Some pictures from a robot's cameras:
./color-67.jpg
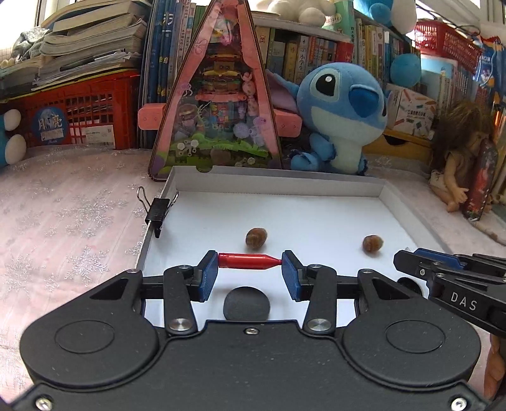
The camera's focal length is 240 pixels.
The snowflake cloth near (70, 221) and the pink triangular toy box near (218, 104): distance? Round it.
0.22 m
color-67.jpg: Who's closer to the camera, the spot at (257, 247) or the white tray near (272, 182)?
The spot at (257, 247)
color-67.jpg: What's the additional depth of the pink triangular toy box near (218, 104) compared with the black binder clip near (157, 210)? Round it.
0.09 m
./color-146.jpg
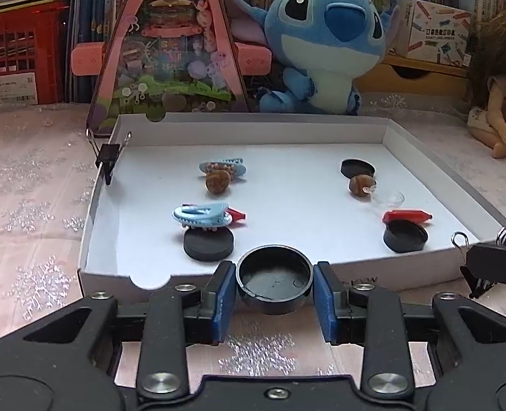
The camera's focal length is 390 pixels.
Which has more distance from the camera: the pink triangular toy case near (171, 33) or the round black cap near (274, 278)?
The pink triangular toy case
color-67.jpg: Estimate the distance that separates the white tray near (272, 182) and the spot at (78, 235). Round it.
0.23 m
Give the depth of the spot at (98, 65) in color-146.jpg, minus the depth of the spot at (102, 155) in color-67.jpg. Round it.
0.06 m
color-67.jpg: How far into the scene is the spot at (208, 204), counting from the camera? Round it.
0.26 m
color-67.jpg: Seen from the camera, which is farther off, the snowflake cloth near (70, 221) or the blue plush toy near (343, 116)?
The blue plush toy
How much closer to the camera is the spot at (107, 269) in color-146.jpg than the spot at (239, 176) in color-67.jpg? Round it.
0.07 m
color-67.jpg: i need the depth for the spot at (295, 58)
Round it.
0.37 m
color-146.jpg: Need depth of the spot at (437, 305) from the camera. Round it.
0.09 m
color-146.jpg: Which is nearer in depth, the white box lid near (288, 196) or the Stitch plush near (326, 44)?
The white box lid
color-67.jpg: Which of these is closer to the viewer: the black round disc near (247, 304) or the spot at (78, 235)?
The black round disc near (247, 304)
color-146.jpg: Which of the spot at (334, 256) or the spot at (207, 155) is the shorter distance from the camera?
The spot at (334, 256)
